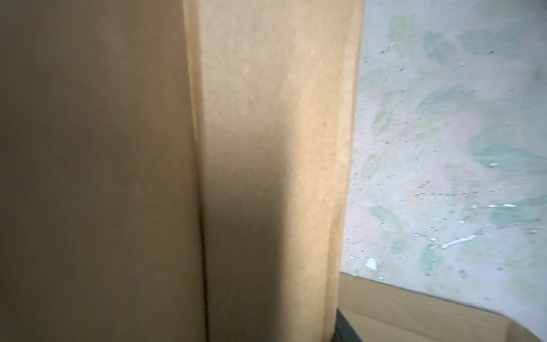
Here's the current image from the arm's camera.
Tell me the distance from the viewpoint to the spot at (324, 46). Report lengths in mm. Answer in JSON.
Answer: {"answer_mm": 55}
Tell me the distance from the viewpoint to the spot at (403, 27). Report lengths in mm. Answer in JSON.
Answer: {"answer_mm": 244}
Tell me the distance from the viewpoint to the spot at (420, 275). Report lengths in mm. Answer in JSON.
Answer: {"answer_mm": 232}
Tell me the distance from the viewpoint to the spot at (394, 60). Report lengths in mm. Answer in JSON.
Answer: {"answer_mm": 248}
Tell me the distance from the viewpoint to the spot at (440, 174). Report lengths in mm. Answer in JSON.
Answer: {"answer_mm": 224}
